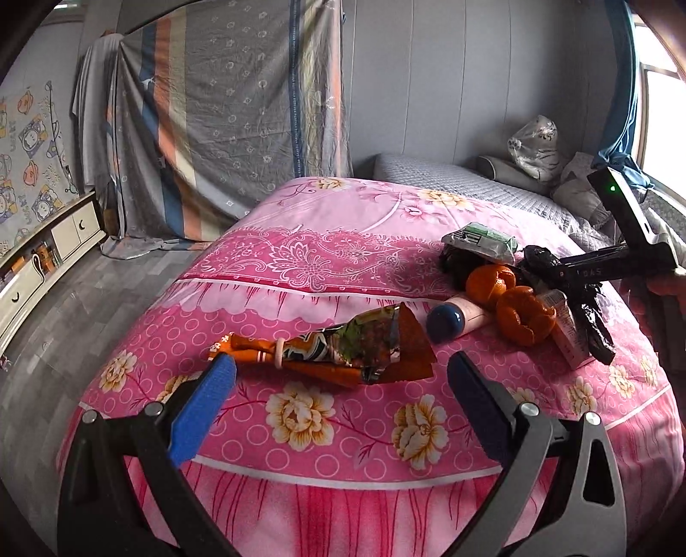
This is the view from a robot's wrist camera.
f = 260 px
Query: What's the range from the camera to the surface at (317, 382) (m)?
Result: 0.180 meters
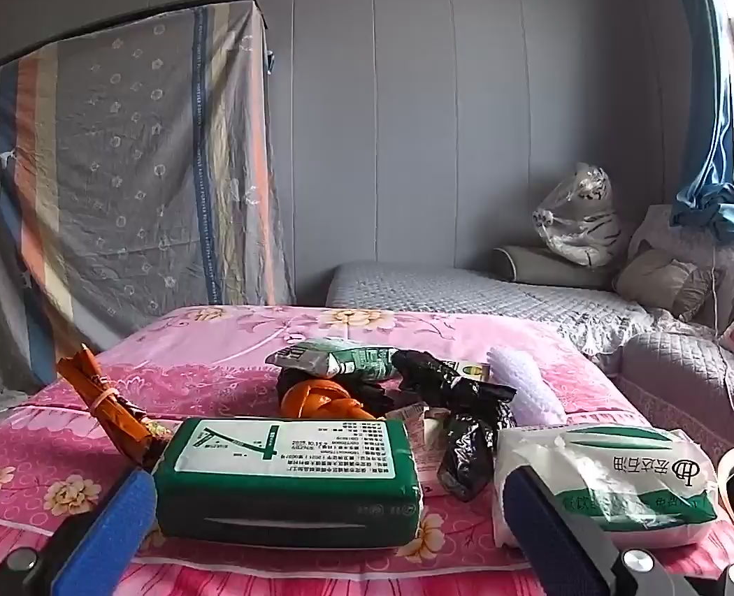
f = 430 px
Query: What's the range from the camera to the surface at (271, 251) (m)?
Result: 1.635 meters
